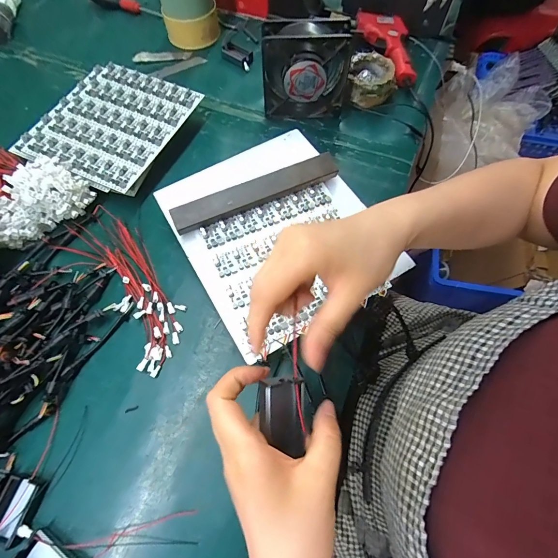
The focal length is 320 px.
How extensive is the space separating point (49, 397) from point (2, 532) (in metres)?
0.115

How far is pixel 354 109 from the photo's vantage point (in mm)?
514

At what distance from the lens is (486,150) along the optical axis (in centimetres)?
75.4

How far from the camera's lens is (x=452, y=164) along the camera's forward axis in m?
0.707

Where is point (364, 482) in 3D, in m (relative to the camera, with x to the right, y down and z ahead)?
(0.095, 0.225, 0.357)

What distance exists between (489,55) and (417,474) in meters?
1.309

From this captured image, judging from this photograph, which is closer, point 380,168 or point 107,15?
point 380,168

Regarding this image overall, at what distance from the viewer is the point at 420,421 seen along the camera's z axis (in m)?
0.222

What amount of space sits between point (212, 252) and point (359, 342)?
0.195 m

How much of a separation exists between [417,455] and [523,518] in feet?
0.199

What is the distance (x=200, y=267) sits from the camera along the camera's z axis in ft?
1.205

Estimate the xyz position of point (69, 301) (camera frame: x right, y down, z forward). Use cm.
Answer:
(-24.3, 2.7, 37.4)

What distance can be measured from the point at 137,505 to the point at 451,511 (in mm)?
276

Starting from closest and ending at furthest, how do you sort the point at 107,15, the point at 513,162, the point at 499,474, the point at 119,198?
the point at 499,474 < the point at 513,162 < the point at 119,198 < the point at 107,15

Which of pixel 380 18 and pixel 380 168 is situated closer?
pixel 380 168

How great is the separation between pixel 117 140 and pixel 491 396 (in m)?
0.508

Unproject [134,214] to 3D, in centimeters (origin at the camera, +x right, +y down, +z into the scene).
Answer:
(-20.1, -9.0, 44.8)

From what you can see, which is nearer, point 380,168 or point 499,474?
point 499,474

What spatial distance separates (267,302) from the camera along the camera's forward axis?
0.196 meters

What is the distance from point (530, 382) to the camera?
7.41 inches

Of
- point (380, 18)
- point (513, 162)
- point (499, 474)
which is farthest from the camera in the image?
point (380, 18)

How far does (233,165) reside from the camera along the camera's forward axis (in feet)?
1.437

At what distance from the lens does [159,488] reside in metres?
0.309
